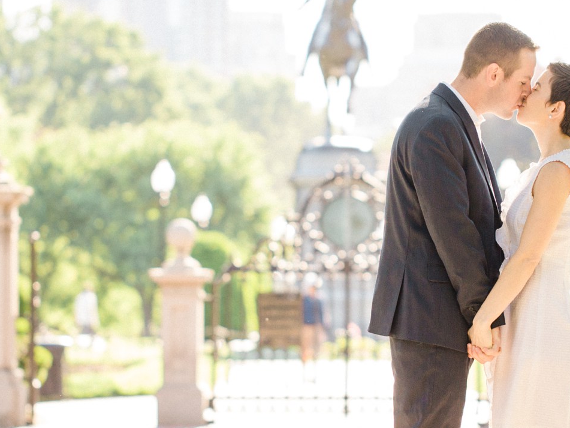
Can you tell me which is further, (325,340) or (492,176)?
(325,340)

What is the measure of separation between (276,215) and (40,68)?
33494 millimetres

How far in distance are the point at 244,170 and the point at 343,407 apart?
29.0 meters

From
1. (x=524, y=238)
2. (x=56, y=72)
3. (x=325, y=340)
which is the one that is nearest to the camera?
(x=524, y=238)

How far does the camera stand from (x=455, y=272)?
4670 millimetres

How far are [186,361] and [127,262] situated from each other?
26.2m

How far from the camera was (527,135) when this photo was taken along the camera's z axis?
71105 mm

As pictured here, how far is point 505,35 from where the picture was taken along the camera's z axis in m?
4.83

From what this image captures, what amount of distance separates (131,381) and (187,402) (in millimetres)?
6858

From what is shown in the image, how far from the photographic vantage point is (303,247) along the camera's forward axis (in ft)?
94.9

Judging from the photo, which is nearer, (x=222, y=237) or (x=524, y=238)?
(x=524, y=238)

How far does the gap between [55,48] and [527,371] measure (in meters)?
73.6

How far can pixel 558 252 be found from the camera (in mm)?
4725

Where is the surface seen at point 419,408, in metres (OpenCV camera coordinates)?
(0.47, 0.67, 4.70)

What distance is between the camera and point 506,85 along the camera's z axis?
16.0 ft

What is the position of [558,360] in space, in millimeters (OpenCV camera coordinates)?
(942, 504, 4661)

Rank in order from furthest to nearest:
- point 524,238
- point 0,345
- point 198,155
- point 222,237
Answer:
point 198,155, point 222,237, point 0,345, point 524,238

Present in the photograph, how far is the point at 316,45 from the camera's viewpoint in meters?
26.5

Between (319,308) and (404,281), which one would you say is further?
(319,308)

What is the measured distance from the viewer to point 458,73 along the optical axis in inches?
195

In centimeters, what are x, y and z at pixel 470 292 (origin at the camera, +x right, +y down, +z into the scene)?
(64, 27, 466)

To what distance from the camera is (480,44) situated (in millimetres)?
4844

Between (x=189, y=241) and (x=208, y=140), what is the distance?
102 ft
